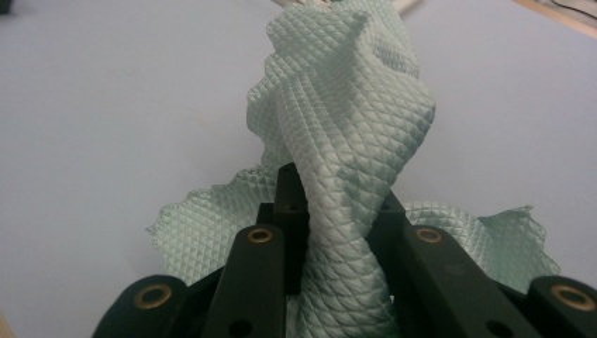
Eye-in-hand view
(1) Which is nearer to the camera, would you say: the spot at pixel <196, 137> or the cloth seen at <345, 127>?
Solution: The cloth seen at <345, 127>
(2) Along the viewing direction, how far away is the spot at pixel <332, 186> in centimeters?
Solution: 7.4 cm
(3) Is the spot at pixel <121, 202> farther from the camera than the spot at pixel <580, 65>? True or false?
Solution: False
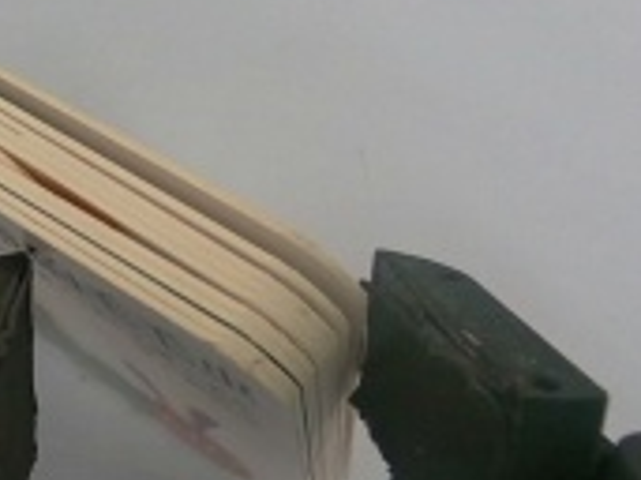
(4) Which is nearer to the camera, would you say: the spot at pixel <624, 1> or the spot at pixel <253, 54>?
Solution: The spot at pixel <253, 54>
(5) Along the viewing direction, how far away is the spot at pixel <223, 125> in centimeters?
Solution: 28.5 cm
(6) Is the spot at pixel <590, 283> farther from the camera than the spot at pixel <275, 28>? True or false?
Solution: False
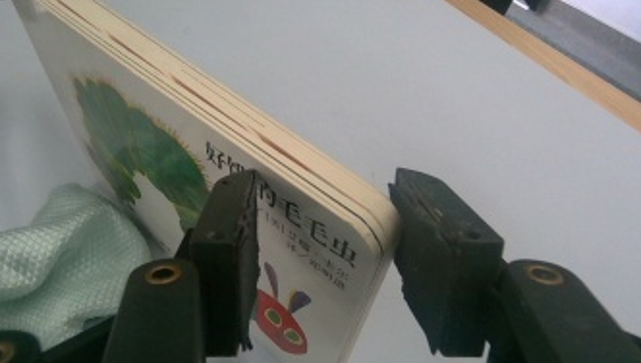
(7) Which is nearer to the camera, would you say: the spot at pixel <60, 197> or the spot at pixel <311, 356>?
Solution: The spot at pixel <311, 356>
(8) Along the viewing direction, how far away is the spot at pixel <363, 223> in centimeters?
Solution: 8.6 cm
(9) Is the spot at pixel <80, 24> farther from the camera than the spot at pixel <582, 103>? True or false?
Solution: False
